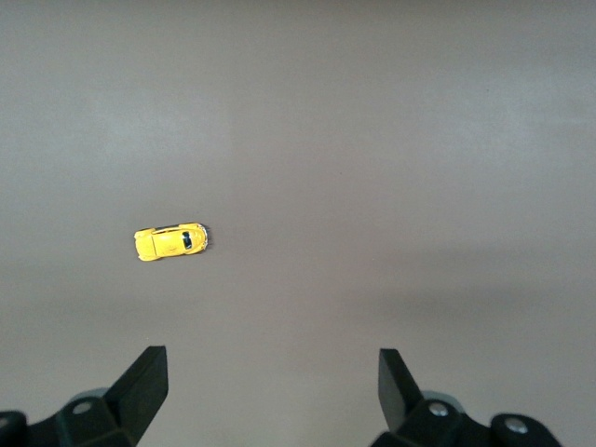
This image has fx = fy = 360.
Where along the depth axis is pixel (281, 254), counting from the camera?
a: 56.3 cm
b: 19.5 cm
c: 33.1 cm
a
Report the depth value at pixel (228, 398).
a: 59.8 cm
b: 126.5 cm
a
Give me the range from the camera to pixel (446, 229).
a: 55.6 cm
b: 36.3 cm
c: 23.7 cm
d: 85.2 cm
a
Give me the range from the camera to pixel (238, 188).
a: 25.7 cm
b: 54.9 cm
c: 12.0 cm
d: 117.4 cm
b
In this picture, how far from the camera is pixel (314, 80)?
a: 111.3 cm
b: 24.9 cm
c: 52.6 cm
c
